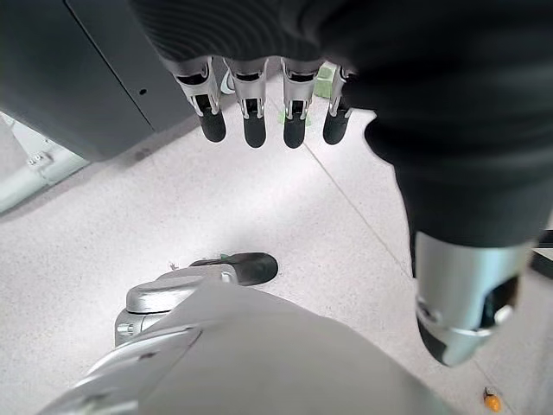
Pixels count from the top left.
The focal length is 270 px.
- Let me check the distance from the spot at pixel (305, 181) to the spot at pixel (422, 289). In inches, please. Return JSON.
- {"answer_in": 22.1}
- Let me check the distance from the spot at pixel (342, 310) to the spot at pixel (206, 277). In inches, please. Return JSON.
- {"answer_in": 14.4}
- Let me check the distance from the spot at pixel (62, 231) to the spot at pixel (348, 72). In inches, please. Return JSON.
- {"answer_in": 24.8}
- In this picture, how far from the camera is the spot at pixel (422, 289)? In inches, please. Return JSON.
- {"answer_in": 3.0}
